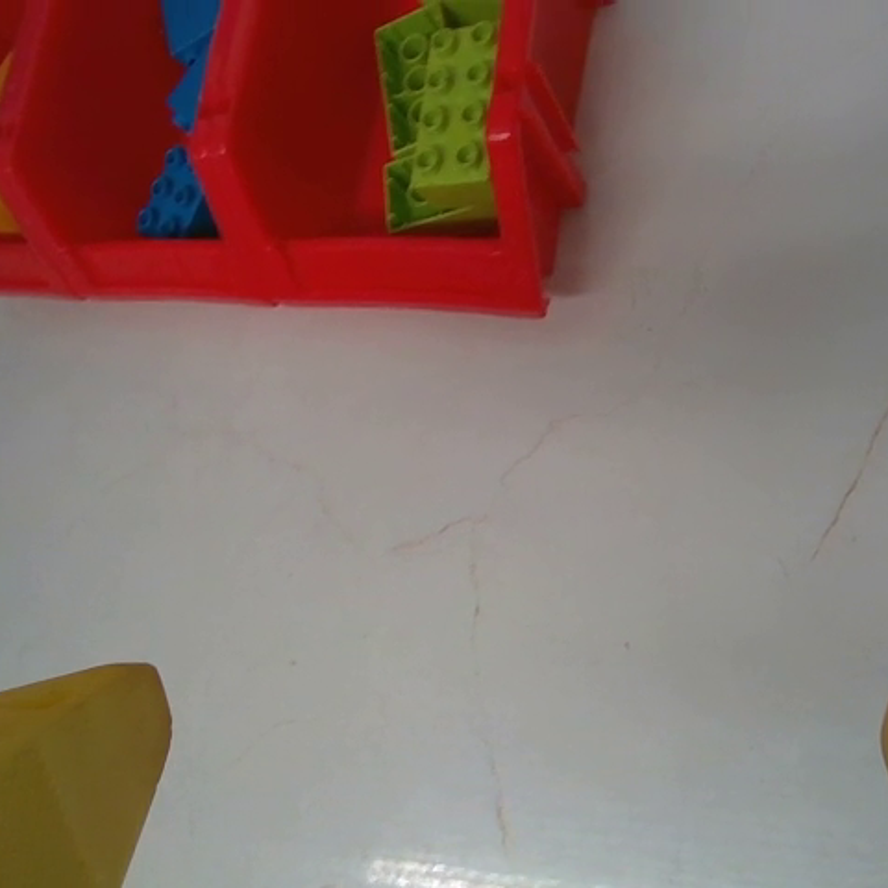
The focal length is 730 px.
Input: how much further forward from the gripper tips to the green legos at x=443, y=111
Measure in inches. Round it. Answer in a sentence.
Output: Along the gripper's pointing direction, the green legos at x=443, y=111 lies ahead of the fingertips by 9 inches.
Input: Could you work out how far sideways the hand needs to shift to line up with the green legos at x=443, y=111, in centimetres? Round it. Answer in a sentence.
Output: The off-center distance of the green legos at x=443, y=111 from the gripper centerline is 3 centimetres left.
